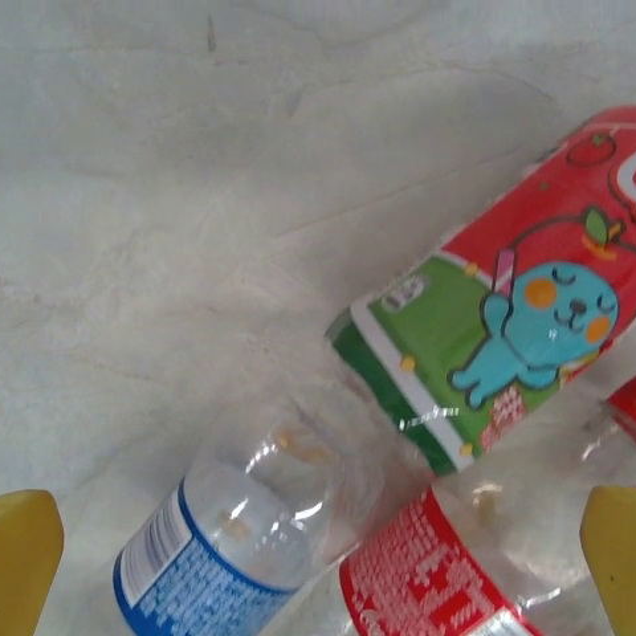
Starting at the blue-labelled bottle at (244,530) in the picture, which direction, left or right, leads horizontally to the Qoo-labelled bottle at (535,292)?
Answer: right
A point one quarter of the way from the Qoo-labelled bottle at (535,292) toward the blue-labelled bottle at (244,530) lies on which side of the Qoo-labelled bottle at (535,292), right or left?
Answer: left
